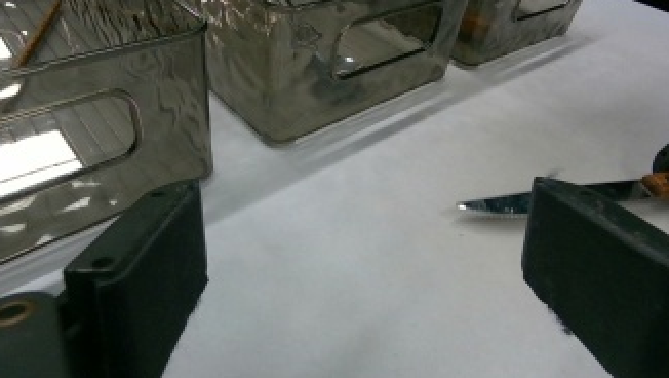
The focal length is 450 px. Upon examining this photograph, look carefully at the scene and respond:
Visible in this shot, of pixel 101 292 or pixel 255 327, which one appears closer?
pixel 101 292

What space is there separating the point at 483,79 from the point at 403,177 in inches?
5.35

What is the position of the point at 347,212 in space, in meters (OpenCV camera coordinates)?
(0.006, 0.011, 0.209)

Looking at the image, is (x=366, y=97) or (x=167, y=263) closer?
(x=167, y=263)

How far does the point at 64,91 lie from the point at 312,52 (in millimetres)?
107

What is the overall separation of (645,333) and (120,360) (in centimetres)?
8.0

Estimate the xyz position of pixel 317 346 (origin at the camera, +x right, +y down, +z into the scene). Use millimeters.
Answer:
(-6, 56, 160)

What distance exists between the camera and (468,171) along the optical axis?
0.790 feet

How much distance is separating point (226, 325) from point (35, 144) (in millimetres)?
139

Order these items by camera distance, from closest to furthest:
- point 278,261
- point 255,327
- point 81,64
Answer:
point 81,64
point 255,327
point 278,261

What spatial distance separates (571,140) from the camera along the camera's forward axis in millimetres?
274

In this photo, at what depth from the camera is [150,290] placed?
71mm

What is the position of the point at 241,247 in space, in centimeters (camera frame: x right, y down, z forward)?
(-3.9, 2.4, 18.7)

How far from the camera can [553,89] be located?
1.050 feet

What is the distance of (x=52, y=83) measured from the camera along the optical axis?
13.8cm

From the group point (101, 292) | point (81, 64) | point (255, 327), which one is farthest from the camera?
point (255, 327)

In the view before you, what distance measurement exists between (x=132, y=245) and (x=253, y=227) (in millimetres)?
127

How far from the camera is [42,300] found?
2.43 inches

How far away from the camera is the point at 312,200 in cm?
21.2

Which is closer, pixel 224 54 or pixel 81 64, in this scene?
pixel 81 64

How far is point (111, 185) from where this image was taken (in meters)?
0.177

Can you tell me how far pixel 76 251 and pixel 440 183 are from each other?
169 millimetres

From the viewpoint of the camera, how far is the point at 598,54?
375 millimetres
